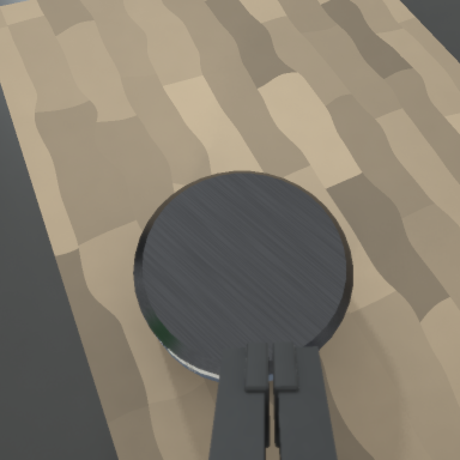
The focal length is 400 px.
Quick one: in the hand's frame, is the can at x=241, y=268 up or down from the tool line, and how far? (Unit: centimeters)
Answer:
up by 0.4 centimeters
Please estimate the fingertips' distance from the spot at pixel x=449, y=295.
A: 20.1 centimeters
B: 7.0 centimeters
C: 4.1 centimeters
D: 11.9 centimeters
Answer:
D
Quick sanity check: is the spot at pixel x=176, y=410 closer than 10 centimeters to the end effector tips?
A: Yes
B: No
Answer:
A
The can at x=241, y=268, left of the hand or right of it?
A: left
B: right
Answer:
A
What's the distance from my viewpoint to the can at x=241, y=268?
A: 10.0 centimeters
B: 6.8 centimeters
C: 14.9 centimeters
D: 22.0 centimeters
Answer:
C
